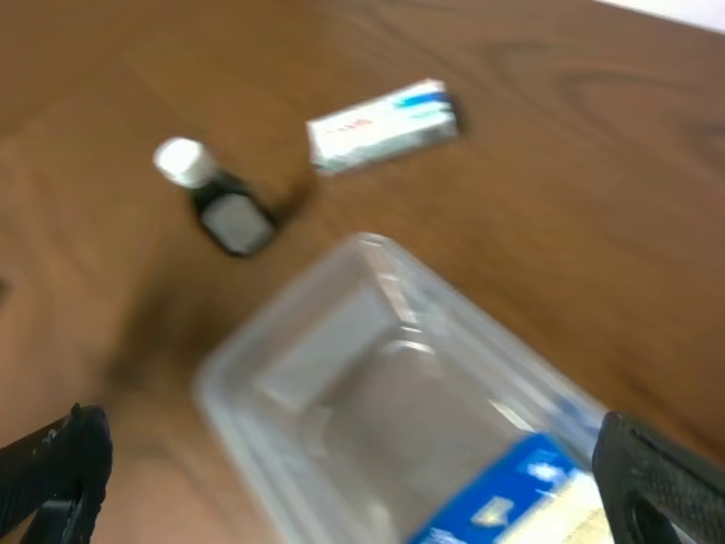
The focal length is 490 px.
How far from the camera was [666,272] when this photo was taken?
0.32 m

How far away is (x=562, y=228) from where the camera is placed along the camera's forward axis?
354mm

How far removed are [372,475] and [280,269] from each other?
0.609 feet

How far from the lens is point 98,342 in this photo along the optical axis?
438mm

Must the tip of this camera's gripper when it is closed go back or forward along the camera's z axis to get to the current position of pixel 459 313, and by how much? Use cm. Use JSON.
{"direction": "forward", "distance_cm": 15.7}

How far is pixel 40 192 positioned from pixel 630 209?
0.65m

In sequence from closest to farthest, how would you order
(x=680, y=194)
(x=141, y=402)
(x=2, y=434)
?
(x=680, y=194)
(x=141, y=402)
(x=2, y=434)

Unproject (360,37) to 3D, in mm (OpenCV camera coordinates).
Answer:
(-3, -268, 557)

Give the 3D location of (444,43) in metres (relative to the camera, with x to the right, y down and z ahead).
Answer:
(0.084, -0.235, 0.501)

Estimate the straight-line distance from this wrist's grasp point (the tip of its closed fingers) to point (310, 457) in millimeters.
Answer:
248

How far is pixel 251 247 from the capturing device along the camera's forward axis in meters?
0.43

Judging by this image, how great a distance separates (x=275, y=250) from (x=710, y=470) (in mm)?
383

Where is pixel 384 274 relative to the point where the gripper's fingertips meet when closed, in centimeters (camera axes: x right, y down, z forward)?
(1.4, -3.3, 16.8)

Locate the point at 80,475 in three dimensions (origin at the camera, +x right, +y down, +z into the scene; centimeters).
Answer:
(-4.9, 3.6, 8.4)

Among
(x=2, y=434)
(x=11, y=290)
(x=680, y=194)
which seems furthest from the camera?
(x=11, y=290)

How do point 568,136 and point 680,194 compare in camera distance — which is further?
point 568,136

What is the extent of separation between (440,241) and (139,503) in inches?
11.49

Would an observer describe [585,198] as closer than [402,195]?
Yes

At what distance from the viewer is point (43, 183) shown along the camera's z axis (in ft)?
2.00

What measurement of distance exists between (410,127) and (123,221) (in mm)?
321

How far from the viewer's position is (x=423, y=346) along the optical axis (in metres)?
0.34

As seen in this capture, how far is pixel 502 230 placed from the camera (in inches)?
14.51

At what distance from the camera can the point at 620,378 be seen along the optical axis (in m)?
0.29

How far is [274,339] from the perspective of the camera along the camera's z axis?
0.27 m

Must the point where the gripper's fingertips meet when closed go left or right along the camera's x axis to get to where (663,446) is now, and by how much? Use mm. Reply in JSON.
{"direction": "right", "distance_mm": 50}

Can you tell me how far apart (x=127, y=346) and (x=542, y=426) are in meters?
0.34

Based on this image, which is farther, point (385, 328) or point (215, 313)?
point (215, 313)
